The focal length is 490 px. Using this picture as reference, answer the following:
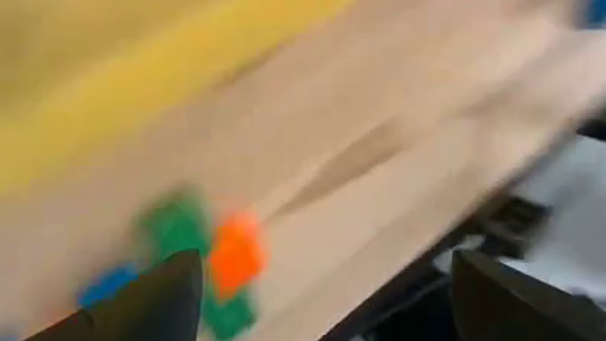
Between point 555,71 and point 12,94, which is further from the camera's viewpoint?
point 555,71

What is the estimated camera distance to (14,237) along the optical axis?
0.22 metres

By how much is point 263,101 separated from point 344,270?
15.5cm

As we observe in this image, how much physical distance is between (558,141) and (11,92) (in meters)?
0.46

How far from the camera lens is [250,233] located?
299 millimetres

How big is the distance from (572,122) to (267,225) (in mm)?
340

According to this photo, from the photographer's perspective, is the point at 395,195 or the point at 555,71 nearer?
the point at 395,195

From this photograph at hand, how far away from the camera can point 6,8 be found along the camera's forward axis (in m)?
0.19

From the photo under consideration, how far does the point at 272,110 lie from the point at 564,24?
28.4 cm

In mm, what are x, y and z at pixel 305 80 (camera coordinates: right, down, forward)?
(1, -52, 289)

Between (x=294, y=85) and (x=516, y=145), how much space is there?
24.8 cm

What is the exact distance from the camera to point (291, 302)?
1.139 ft

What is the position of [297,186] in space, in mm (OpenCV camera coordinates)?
(-4, 10, 313)

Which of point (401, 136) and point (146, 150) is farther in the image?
point (401, 136)

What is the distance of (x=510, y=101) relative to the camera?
411 mm

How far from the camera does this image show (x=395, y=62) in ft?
1.06

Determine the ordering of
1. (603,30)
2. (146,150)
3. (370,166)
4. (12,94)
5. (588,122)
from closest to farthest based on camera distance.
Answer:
(12,94) → (146,150) → (370,166) → (603,30) → (588,122)

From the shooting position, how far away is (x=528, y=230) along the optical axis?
0.41 m

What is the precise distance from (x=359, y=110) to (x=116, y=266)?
0.17 meters

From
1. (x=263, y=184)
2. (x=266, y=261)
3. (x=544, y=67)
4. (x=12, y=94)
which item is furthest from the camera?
(x=544, y=67)

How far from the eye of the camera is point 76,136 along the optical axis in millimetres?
223

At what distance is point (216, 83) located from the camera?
256 millimetres

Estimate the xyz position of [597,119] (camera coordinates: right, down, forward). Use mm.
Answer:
(302, -52, 512)
